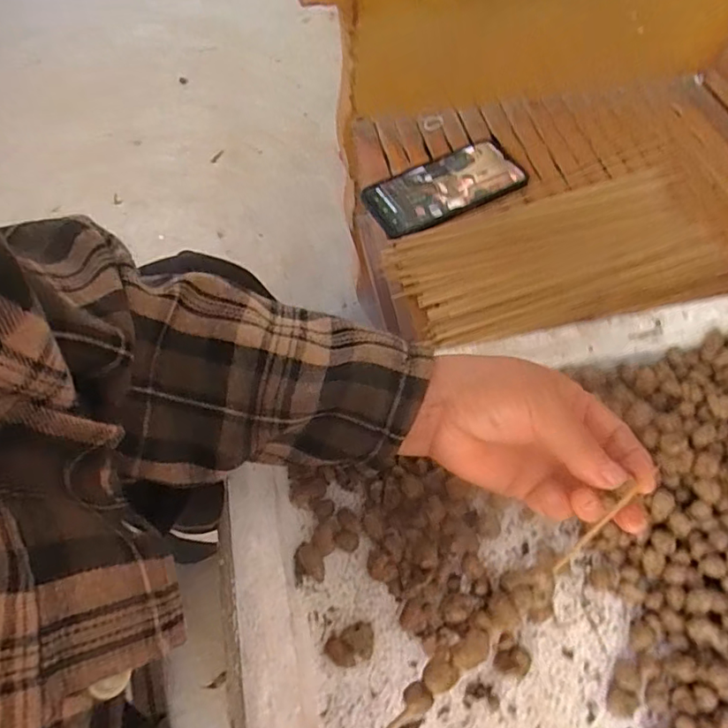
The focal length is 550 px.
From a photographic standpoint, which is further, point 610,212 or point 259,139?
point 259,139

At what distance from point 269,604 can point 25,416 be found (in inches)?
7.64

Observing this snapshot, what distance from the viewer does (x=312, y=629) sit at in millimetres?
337

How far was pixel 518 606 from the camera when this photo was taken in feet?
0.740

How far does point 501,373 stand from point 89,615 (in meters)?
0.204

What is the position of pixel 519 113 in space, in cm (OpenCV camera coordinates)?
(18.2, -29.3, 63.9)

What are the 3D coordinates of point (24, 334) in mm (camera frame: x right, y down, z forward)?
(-101, -9, 162)

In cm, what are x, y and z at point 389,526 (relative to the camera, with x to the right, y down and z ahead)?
(1.7, 10.9, 36.6)

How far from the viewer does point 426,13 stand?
1.802 ft

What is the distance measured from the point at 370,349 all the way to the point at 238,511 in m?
0.141

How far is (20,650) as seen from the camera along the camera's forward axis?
15.4 centimetres

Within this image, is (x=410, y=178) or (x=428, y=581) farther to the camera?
(x=410, y=178)

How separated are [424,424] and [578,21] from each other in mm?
533

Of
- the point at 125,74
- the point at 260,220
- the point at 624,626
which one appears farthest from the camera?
the point at 125,74

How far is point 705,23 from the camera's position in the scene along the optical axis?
61.3 cm

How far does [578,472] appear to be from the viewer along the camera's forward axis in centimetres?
26.7

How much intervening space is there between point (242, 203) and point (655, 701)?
3.414 ft

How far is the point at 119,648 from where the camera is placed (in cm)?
17.6

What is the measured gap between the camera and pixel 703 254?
1.680ft

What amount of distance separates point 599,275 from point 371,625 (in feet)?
1.202

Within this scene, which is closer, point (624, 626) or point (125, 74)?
point (624, 626)

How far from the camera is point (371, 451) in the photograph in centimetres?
29.2

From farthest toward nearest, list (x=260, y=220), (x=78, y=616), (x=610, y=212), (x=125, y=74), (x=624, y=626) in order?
(x=125, y=74) → (x=260, y=220) → (x=610, y=212) → (x=624, y=626) → (x=78, y=616)
